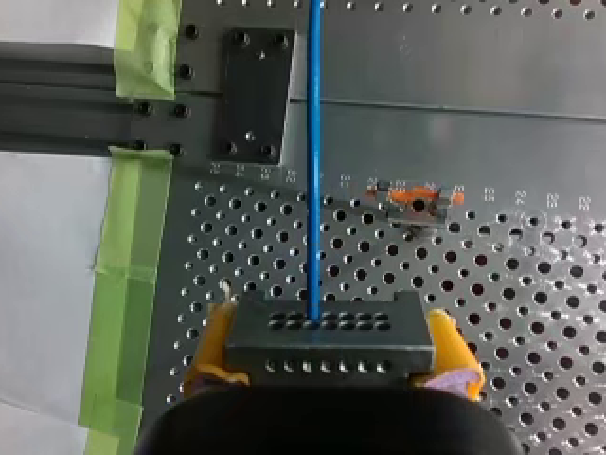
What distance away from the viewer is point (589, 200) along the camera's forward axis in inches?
14.58

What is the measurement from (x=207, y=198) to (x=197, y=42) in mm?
118

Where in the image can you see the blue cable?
(315, 143)

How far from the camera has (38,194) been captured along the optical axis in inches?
18.44

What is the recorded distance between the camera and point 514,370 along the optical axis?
1.235 feet

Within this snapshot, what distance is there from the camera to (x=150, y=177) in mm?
444

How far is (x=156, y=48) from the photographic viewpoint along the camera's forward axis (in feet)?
1.458

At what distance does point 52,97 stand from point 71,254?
0.130m

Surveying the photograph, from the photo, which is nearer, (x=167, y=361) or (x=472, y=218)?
(x=472, y=218)

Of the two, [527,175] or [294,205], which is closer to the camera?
[527,175]

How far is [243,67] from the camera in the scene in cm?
42.8

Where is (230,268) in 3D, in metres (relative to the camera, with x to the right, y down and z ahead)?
(-0.054, 0.030, 0.424)

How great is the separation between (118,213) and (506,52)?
1.008 ft

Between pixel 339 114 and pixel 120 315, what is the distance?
8.89 inches

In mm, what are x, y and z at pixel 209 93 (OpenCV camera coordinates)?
(-71, -101, 438)

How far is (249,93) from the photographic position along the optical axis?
426 millimetres

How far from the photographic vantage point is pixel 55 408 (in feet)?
1.479

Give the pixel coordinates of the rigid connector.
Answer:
[330, 328]

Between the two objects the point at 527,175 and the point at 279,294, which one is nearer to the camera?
the point at 527,175
